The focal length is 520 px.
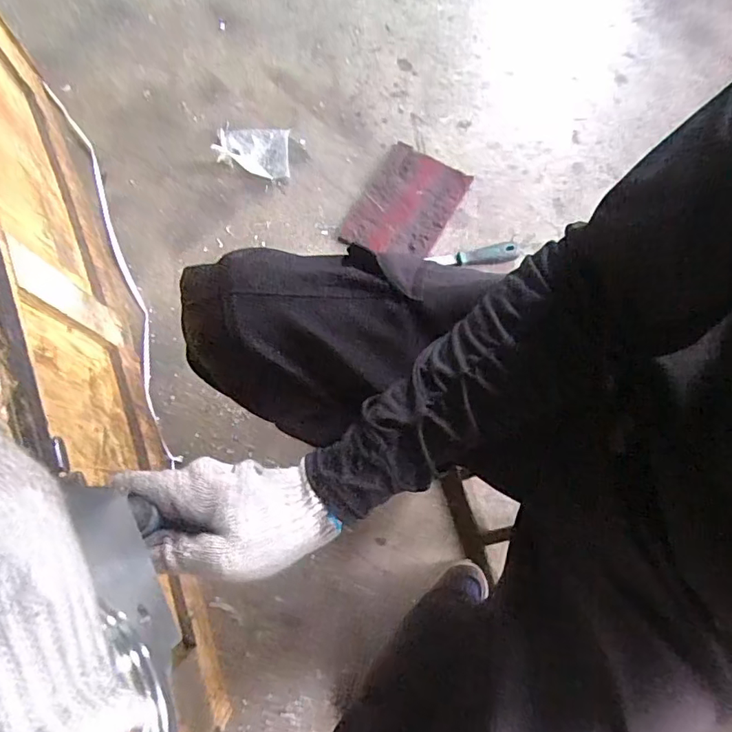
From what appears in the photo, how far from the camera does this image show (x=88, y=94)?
3.049 feet

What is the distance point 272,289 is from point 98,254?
22.50 inches

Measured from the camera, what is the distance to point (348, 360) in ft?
1.267

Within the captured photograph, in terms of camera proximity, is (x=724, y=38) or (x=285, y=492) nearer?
(x=285, y=492)

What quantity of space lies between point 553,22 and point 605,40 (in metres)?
0.094

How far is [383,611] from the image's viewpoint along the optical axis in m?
0.740

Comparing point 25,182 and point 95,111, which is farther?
point 95,111

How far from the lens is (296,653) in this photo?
28.44 inches

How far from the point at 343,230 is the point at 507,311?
57.7 centimetres

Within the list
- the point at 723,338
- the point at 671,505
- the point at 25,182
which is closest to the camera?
the point at 723,338

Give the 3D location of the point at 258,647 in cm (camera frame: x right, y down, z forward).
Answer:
(-14.8, 38.8, 71.7)

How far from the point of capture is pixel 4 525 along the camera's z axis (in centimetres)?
12.4

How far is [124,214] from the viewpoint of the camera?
875mm

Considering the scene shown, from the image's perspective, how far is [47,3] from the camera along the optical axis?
96.4 cm

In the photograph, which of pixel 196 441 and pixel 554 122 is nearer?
pixel 196 441

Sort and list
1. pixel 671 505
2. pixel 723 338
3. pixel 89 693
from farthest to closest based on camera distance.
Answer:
pixel 671 505 → pixel 723 338 → pixel 89 693

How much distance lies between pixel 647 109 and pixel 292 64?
2.051ft

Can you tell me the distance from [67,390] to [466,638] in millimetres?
496

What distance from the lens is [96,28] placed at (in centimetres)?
96.1

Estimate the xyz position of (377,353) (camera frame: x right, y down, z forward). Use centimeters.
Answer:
(0.8, -1.0, 38.8)

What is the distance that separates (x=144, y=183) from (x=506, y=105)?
640mm

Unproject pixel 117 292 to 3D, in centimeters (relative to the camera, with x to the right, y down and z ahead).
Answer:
(-39.1, -11.6, 82.0)

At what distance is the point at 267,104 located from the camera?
3.007 ft
